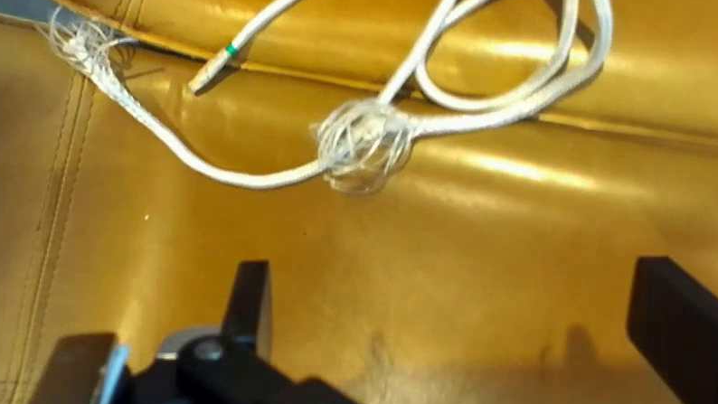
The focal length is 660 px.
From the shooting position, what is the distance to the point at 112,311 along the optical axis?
1.225ft

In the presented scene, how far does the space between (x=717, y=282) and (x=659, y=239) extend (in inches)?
1.26

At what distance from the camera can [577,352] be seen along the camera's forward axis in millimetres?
330

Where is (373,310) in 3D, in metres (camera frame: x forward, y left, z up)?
(0.351, -0.008, -0.058)

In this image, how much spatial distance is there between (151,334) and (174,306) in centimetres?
2.2

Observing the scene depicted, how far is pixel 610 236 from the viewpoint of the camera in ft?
1.079

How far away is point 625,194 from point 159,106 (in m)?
0.251

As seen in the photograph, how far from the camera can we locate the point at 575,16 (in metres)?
0.333

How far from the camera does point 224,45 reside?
36.6 cm

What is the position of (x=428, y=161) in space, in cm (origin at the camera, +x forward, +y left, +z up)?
(34.9, -3.6, 2.1)

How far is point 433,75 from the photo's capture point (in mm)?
348

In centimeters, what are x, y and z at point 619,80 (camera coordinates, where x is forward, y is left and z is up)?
(32.9, -12.7, 5.9)

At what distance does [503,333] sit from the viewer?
13.30 inches

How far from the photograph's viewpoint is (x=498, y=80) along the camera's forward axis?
34.1 centimetres

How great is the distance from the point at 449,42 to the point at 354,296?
14.2 cm

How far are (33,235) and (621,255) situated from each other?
302 millimetres

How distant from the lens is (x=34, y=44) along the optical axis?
336mm

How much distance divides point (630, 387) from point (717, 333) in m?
0.221
